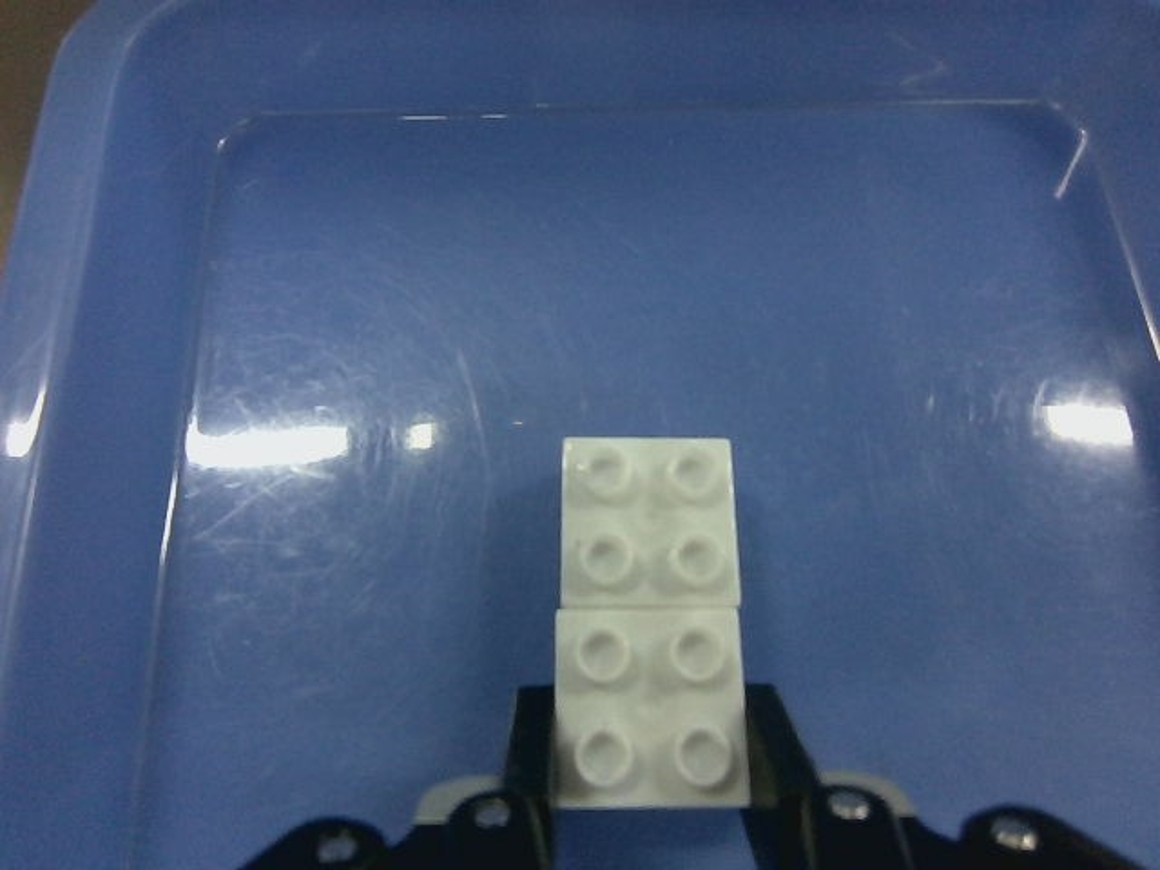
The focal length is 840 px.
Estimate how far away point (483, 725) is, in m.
0.16
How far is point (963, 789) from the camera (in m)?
0.16
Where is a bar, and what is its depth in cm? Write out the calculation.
Location: (649, 608)
Edges: (652, 439), (652, 805)
Span in the image = 805 - 439 = 366 px
Physical span: about 6.2 cm
Depth = focal length * physical span / span in the image = 840 * 6.2 / 366 = 14.2 cm
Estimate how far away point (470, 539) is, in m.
0.17
